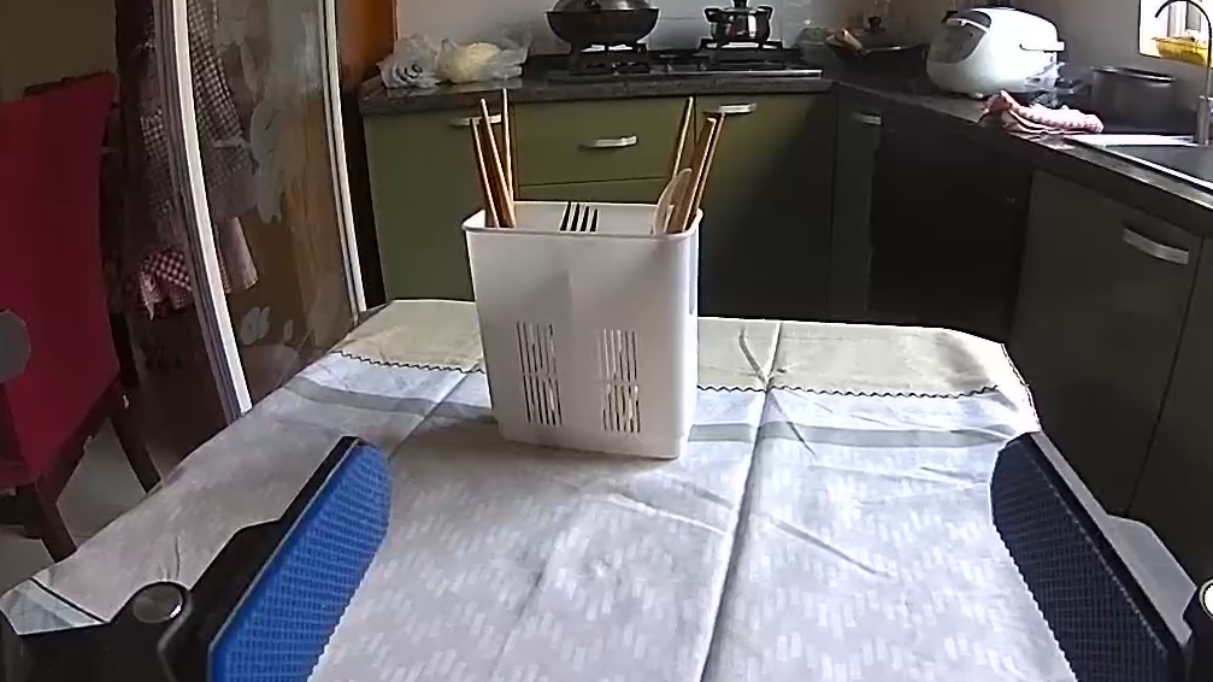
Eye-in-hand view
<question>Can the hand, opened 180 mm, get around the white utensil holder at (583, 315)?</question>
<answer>yes</answer>
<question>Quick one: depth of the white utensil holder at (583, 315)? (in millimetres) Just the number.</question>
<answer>449</answer>
